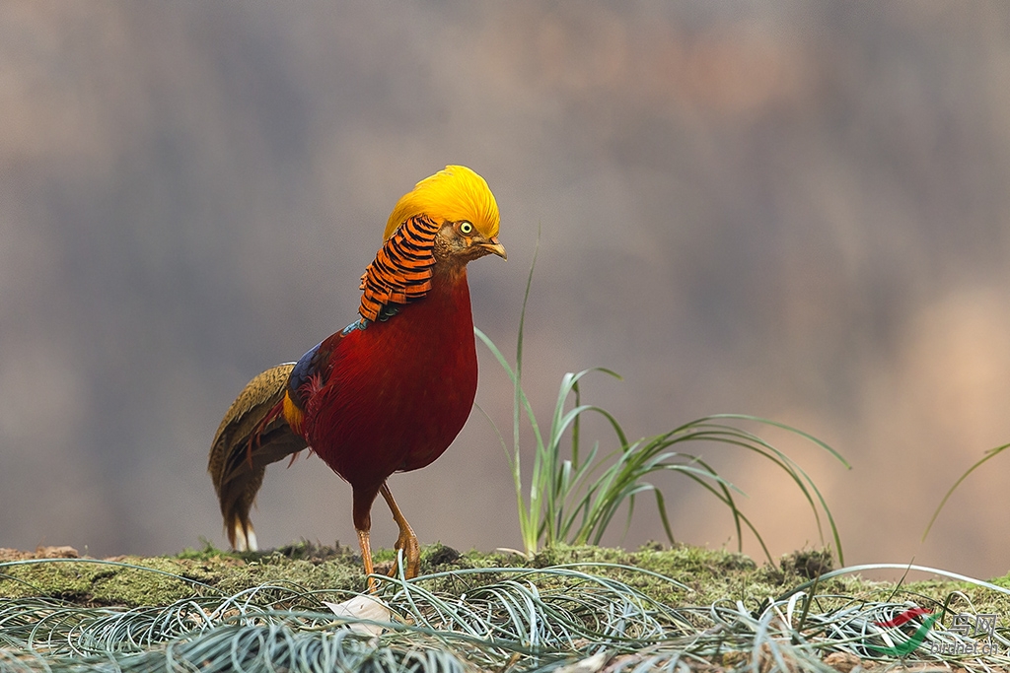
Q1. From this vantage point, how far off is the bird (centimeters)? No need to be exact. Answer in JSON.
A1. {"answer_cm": 110}

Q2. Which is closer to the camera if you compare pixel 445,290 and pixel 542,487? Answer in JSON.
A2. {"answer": "pixel 445,290"}

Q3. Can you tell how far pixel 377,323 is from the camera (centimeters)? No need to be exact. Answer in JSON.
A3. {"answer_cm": 111}

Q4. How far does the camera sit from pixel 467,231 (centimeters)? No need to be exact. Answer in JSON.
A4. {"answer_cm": 108}

